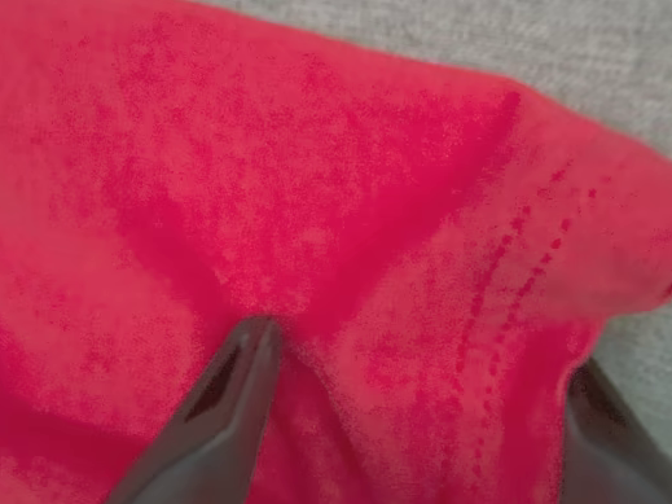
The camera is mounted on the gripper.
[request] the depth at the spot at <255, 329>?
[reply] 102 millimetres
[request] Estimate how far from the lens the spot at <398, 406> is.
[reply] 97 millimetres
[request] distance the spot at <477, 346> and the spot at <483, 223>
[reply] 18 millimetres
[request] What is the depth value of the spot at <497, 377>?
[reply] 91 millimetres
